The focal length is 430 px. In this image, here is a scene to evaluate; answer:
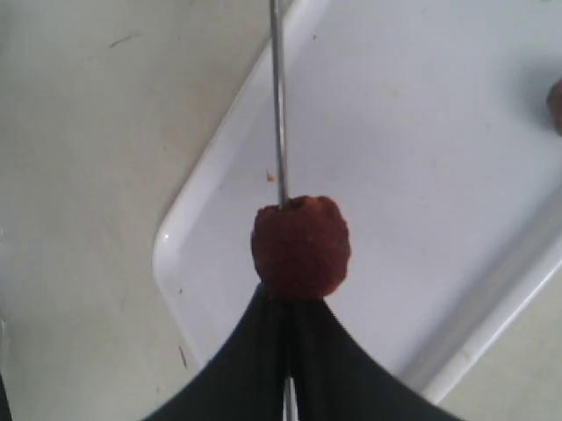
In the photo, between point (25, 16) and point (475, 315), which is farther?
point (25, 16)

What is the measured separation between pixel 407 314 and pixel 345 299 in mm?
31

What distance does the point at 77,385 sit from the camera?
13.58 inches

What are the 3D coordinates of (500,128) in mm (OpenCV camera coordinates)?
(89, -26, 176)

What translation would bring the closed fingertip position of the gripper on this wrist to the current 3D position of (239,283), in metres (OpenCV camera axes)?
(-0.025, 0.019, 0.132)

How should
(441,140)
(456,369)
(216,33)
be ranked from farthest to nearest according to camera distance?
(216,33), (441,140), (456,369)

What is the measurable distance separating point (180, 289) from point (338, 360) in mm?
221

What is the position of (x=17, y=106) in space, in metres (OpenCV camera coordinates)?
(-0.337, -0.112, 0.561)

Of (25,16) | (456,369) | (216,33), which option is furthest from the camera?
(25,16)

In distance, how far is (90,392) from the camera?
33.2 cm

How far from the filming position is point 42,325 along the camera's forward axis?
1.321 ft

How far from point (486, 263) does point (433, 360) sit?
0.044 meters

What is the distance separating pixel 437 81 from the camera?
0.644ft

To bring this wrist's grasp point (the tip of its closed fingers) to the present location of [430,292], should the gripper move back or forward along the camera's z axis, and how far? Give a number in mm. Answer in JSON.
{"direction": "forward", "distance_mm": 61}

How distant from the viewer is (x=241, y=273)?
25.2cm

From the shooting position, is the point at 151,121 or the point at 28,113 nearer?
the point at 151,121

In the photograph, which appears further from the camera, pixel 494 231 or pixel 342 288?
pixel 342 288

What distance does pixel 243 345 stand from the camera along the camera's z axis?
8.4cm

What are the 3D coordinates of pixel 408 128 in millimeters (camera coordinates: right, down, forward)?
(60, -30, 201)

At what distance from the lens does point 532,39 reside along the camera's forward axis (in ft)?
0.571

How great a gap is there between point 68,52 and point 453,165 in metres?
0.453

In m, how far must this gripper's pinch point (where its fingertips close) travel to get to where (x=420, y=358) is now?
0.088

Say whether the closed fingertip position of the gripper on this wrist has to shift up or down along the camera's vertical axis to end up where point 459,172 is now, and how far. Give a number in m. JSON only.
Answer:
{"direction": "up", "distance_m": 0.043}

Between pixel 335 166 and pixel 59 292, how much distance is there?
0.304 m

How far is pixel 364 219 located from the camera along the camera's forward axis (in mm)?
207

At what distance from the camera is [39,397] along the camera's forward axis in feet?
1.253

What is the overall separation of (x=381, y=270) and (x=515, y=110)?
86 mm
